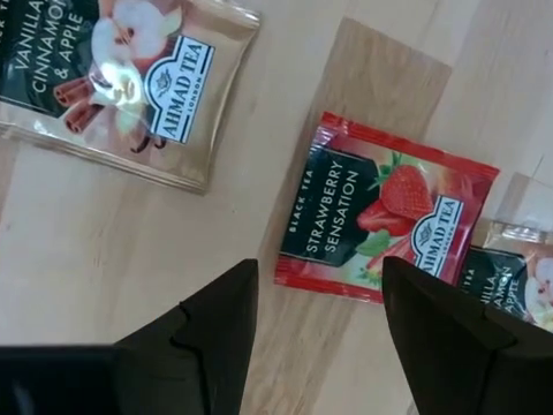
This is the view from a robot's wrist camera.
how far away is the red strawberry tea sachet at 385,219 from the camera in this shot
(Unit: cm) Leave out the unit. 14.2
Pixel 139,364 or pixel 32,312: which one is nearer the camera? pixel 139,364
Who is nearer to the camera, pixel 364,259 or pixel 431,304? pixel 431,304
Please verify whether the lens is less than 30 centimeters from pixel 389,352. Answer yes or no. yes
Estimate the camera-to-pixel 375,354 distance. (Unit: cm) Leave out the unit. 15.7
